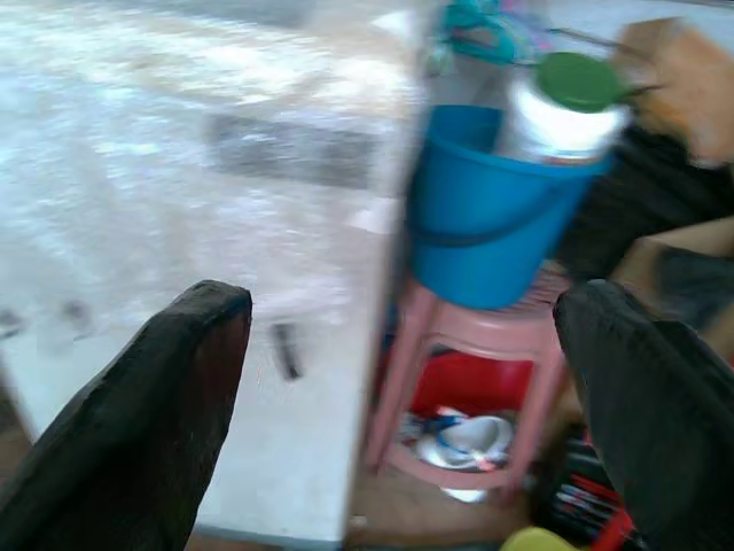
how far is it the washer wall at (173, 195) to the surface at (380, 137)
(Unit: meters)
0.185 m
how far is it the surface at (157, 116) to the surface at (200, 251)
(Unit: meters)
0.120 m
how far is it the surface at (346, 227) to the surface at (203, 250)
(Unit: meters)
0.134 m
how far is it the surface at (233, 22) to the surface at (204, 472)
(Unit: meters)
0.360 m
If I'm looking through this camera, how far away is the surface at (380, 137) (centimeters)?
Maybe 37.8 cm.
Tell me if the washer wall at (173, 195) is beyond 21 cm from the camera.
yes
